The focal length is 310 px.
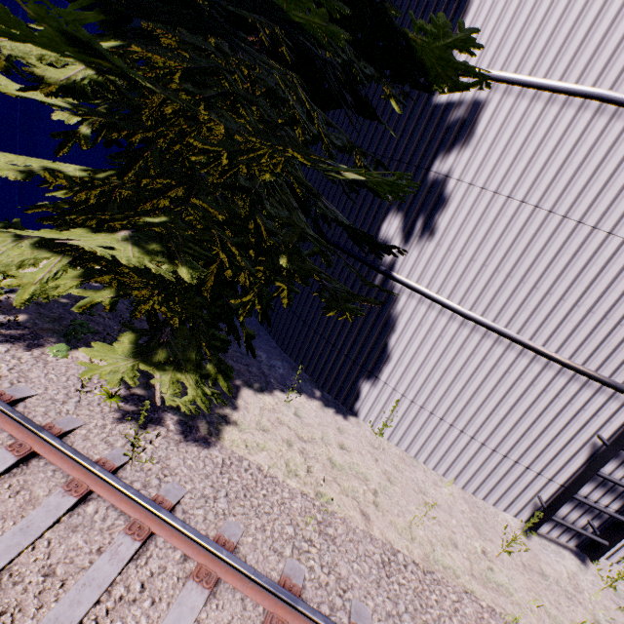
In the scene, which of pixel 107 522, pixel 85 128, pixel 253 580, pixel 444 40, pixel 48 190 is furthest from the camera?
pixel 48 190

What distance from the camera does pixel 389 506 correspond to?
462 cm

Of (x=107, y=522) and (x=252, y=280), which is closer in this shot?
(x=107, y=522)

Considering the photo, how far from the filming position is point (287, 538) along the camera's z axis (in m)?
3.55

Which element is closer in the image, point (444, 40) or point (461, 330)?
point (444, 40)

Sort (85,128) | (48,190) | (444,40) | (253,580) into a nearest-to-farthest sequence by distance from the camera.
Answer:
(253,580) → (444,40) → (85,128) → (48,190)

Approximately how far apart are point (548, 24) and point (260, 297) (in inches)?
207

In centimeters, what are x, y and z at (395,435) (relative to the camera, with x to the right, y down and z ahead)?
(156, 231, 585)

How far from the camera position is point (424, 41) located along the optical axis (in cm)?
417

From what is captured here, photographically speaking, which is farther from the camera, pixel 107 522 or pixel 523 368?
pixel 523 368

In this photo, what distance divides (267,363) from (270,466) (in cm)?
254

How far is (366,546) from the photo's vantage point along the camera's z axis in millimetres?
3875

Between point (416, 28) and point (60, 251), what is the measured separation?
5991 mm

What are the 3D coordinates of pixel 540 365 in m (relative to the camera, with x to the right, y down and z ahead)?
(3.40, 0.79, 4.64)

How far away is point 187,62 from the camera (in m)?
4.19

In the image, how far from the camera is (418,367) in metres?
5.44

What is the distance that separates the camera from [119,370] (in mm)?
3801

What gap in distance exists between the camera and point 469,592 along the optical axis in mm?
3926

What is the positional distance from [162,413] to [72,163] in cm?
759

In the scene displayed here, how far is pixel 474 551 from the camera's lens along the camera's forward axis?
14.7 ft

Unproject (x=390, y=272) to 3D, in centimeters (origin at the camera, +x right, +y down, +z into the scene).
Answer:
(138, -70, 549)

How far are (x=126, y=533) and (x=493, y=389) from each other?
203 inches

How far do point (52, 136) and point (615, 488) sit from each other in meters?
9.89
